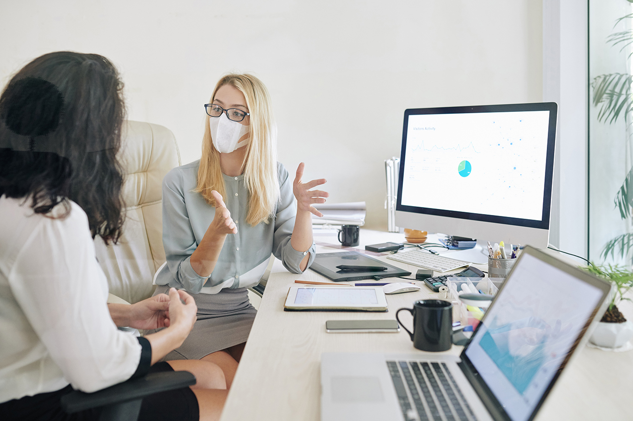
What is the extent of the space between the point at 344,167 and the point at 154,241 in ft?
3.06

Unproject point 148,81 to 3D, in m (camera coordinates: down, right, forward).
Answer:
(-0.31, -0.40, 0.97)

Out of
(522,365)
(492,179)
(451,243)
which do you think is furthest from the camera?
(451,243)

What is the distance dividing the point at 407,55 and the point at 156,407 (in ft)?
5.19

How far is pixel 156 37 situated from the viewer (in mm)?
1037

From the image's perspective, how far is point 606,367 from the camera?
65 cm

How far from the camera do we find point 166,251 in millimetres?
887

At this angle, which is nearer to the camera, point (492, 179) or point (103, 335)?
point (103, 335)

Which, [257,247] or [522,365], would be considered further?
[257,247]

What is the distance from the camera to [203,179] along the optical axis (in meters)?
0.97

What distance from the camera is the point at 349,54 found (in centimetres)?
160

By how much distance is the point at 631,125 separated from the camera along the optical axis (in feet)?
5.15

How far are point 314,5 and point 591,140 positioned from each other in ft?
4.47

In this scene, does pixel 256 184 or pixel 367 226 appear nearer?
pixel 256 184

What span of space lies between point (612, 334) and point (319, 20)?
1270mm

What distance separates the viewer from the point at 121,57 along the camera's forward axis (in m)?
0.92

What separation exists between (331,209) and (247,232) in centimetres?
69

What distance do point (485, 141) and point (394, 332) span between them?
0.75 meters

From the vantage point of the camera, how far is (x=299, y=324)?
853mm

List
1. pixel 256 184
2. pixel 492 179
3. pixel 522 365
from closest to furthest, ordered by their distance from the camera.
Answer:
pixel 522 365 < pixel 256 184 < pixel 492 179

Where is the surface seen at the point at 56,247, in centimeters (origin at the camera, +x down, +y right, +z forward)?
(5, -35, 54)

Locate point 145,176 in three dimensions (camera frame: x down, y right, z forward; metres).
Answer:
(-0.07, -0.34, 0.81)

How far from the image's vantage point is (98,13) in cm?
92
